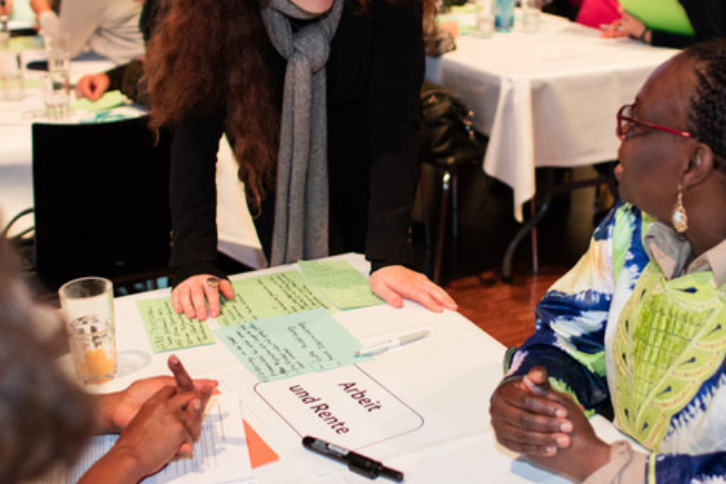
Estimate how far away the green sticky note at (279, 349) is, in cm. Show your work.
Edges: (215, 331), (360, 347)
Physical size across the line of sight ~ 23.2 cm
Size in pixels = sqrt((360 - 215)**2 + (347 - 331)**2) = 146 px
Focal length ~ 920 px
Distance from the camera = focal length * physical size / size in pixels = 920 * 23.2 / 146 = 146.2 cm
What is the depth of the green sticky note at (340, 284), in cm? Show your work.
Edges: (298, 264), (382, 302)
Physical size across the line of sight ~ 17.0 cm
Size in pixels = sqrt((382 - 298)**2 + (302 - 264)**2) = 92 px
Distance from the camera = focal length * physical size / size in pixels = 920 * 17.0 / 92 = 170.0 cm
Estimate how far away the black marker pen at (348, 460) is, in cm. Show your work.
Edges: (301, 440), (402, 481)
Physical size across the line of sight ~ 13.4 cm
Size in pixels = sqrt((402 - 301)**2 + (481 - 440)**2) = 109 px
Distance from the camera = focal length * physical size / size in pixels = 920 * 13.4 / 109 = 113.1 cm
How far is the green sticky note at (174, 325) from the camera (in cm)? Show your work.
Edges: (137, 301), (215, 341)
Physical size across the line of sight ~ 14.4 cm
Size in pixels = sqrt((215 - 137)**2 + (341 - 301)**2) = 88 px
Distance from the camera = focal length * physical size / size in pixels = 920 * 14.4 / 88 = 150.5 cm
